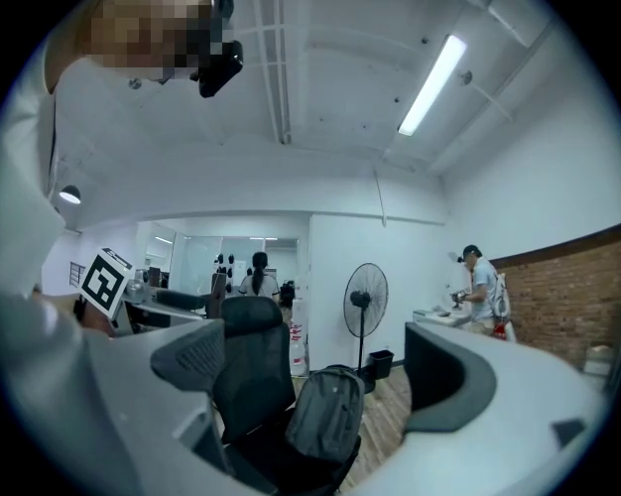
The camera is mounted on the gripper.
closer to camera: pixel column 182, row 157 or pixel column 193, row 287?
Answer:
Pixel column 182, row 157.
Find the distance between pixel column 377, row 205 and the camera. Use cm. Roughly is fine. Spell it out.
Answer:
Two hundred six centimetres.
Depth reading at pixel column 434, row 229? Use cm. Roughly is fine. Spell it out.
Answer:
Two hundred eight centimetres.
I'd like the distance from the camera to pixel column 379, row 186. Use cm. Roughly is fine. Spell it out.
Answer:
Two hundred fourteen centimetres.
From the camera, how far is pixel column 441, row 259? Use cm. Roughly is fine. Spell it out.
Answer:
One hundred ninety-eight centimetres.
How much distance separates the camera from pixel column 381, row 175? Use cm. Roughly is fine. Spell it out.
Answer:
Two hundred eighteen centimetres.
